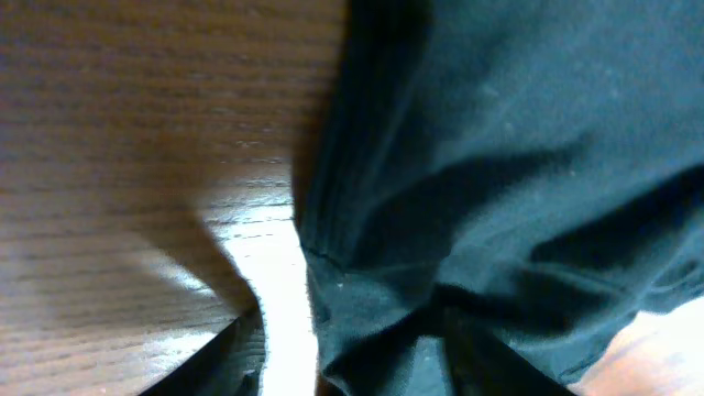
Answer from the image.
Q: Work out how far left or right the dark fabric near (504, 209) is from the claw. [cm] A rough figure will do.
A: 4 centimetres to the right, more or less.
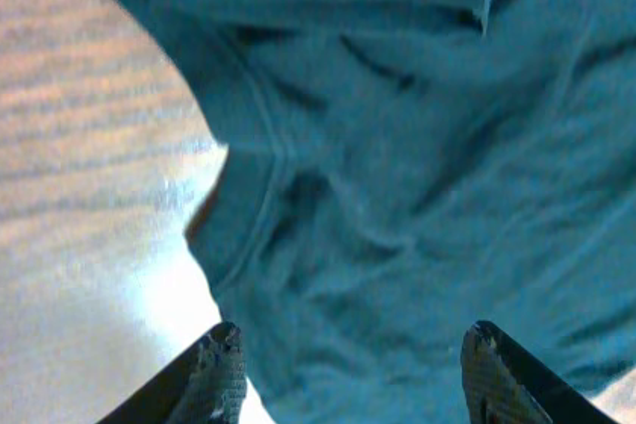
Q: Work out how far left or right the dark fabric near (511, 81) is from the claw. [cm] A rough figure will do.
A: 7 centimetres to the right, more or less.
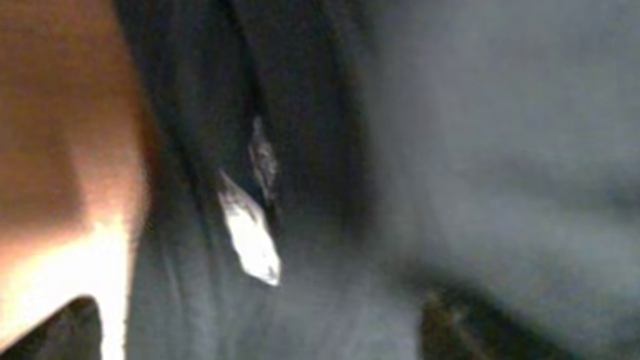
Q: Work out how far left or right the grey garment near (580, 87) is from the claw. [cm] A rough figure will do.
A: 10 centimetres to the right, more or less.
